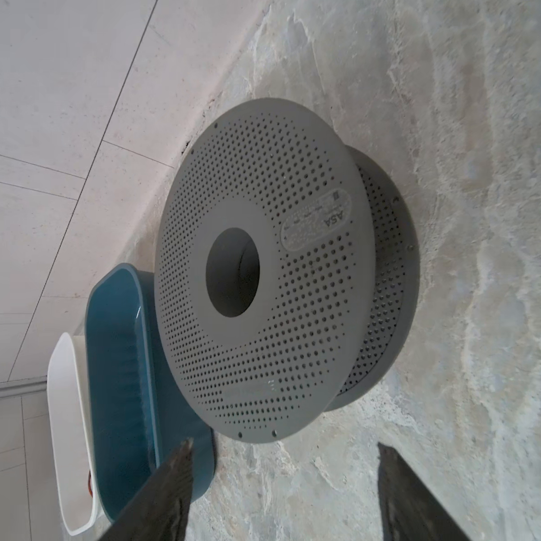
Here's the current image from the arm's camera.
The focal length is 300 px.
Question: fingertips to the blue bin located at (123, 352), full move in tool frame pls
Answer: left by 213 mm, then down by 168 mm, then forward by 276 mm

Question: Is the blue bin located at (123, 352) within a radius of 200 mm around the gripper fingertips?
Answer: no

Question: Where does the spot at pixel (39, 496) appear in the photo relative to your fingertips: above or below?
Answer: below

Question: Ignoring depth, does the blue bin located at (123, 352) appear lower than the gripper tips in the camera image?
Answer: no

